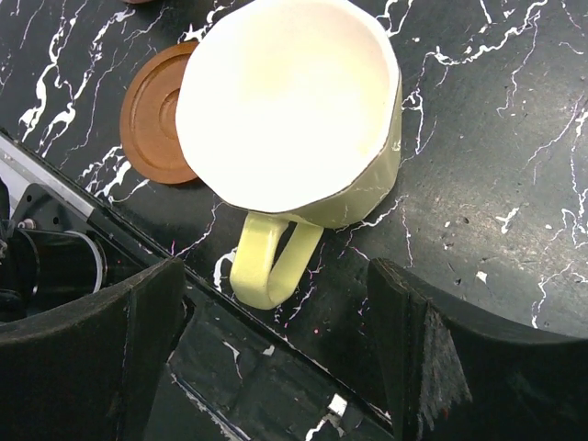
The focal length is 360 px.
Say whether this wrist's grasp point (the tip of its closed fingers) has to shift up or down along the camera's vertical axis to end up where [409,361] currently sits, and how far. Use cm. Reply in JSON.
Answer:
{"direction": "down", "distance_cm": 2.1}

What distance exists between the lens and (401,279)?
11.4 cm

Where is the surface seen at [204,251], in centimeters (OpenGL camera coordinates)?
(-6.4, -1.9, -25.7)

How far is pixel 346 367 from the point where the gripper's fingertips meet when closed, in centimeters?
10.5

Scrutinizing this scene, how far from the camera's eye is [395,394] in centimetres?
11.2

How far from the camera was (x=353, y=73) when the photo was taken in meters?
0.13

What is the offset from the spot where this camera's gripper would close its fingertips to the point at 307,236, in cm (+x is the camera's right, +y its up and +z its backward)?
(1.5, 1.0, -4.6)

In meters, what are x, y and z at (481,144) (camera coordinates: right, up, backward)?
(0.109, 0.046, -0.208)

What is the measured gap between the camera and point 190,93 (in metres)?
0.14

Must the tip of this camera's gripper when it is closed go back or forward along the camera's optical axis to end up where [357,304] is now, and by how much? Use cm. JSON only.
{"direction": "forward", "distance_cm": 7.0}

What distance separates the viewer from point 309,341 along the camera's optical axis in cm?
22.6

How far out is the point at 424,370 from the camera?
0.290ft

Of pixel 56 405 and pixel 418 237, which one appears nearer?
pixel 56 405

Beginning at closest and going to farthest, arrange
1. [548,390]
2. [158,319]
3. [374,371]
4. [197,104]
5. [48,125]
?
[548,390] < [158,319] < [197,104] < [374,371] < [48,125]

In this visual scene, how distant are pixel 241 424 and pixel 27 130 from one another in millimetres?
321

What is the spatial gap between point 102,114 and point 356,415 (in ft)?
0.99

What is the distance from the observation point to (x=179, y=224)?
0.875 ft

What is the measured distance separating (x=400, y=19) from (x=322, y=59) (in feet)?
0.43

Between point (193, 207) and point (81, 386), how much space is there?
199 millimetres

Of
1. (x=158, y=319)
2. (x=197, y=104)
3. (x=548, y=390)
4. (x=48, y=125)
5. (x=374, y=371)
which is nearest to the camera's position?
(x=548, y=390)

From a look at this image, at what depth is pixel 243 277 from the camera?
0.14 metres

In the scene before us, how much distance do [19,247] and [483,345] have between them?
0.26m

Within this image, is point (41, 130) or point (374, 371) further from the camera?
point (41, 130)

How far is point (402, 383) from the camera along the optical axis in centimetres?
10.5

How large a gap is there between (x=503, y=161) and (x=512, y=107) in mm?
32

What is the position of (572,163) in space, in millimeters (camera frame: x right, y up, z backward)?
(150, 32, -193)

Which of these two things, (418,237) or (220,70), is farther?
(418,237)
